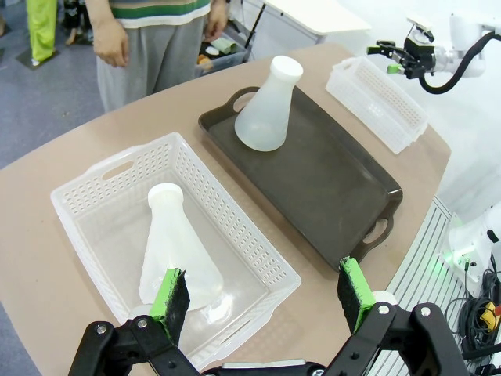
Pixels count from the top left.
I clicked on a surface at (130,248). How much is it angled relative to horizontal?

1°.

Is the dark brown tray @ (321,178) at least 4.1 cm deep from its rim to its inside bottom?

No.

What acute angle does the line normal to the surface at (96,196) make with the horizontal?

8°.

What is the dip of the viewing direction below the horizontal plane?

55°.

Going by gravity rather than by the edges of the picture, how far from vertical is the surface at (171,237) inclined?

73°.

